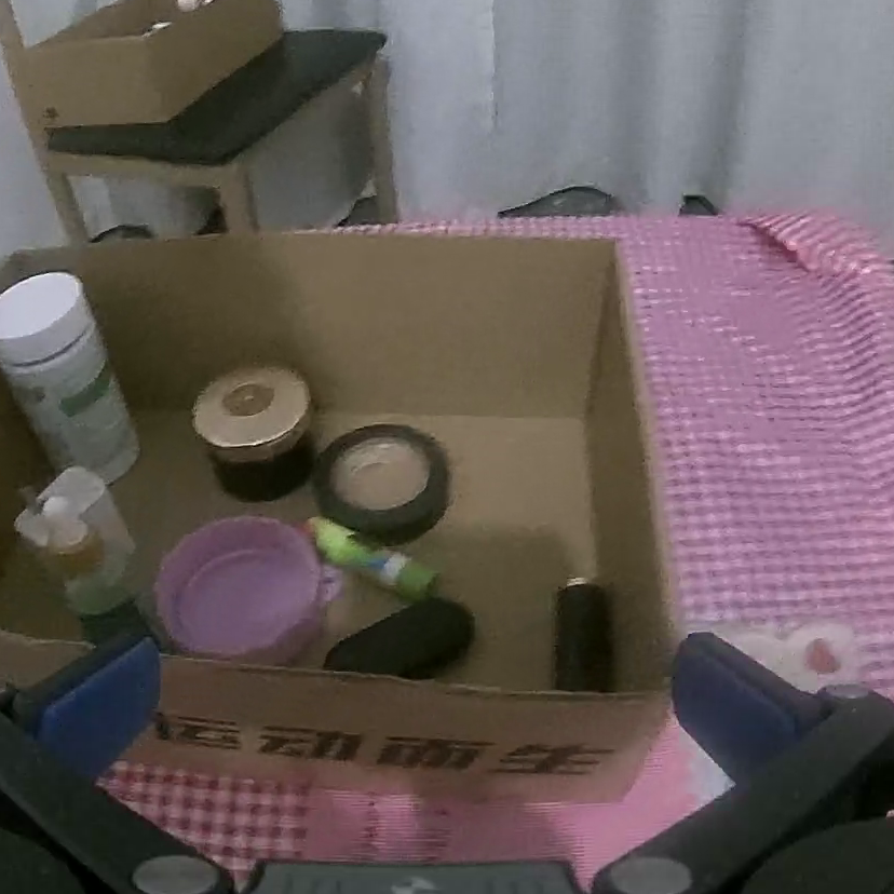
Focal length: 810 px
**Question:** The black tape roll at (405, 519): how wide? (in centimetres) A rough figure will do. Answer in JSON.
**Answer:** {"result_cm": 7}

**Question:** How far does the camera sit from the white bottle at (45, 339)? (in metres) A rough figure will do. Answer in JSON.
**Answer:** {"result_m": 0.34}

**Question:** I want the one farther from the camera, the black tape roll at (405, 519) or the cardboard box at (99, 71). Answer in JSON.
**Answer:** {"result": "cardboard box"}

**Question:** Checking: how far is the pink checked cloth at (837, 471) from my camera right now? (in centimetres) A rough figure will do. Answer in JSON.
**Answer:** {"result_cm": 39}

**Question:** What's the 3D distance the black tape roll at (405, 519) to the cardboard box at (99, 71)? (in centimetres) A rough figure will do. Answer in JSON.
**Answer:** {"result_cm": 78}

